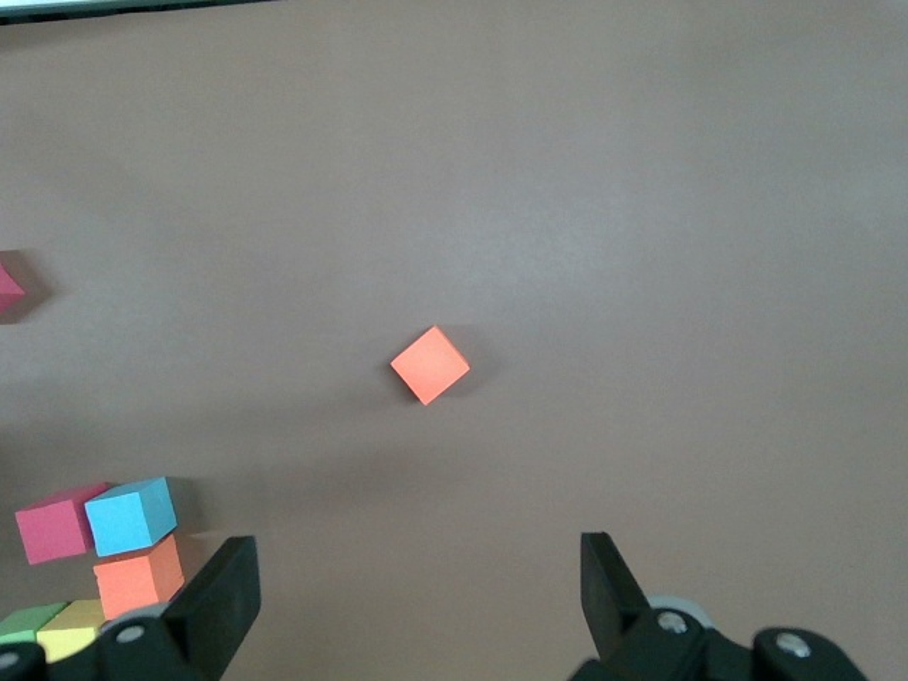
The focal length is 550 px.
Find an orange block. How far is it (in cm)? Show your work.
Position in the image: (429, 363)
Edge pixels: (406, 385), (455, 345)
Span in pixels = √((455 - 406)² + (385 - 345)²) = 63 px
Actual span ≈ 6.8 cm
Distance = focal length · actual span / span in pixels = 550 · 6.8 / 63 = 59.4 cm
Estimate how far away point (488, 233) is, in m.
0.64
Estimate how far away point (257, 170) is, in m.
0.62
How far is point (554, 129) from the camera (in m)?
0.63
